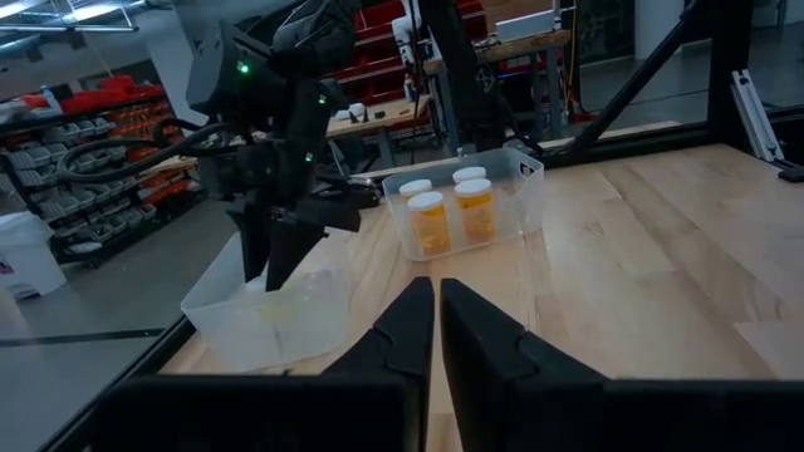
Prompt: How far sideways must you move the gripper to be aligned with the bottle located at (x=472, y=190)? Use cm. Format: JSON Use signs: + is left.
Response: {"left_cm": -7.3}

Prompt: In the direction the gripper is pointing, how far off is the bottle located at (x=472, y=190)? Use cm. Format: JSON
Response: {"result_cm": 39.7}

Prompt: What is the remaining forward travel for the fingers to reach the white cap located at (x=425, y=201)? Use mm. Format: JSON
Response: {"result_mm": 394}

